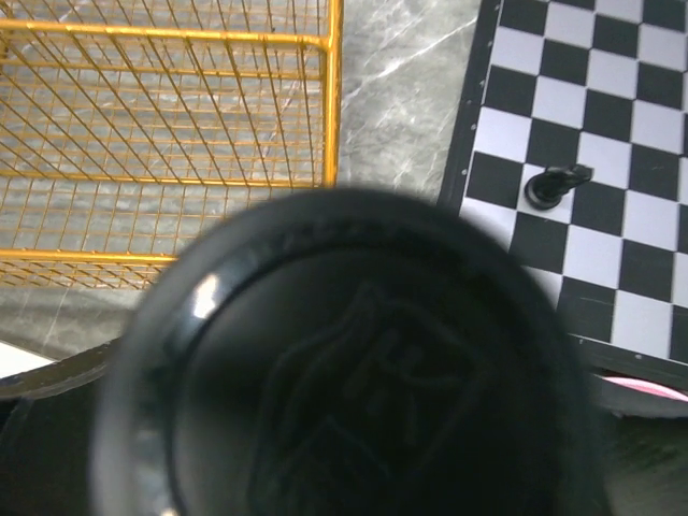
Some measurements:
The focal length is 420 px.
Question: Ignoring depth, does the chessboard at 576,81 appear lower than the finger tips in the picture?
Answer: no

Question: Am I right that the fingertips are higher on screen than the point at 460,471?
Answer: yes

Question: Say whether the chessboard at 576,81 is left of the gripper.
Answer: no

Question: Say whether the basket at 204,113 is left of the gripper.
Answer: yes

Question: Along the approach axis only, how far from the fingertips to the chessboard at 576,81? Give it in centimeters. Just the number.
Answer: 21.4

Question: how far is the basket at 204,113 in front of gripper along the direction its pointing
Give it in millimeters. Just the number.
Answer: 196

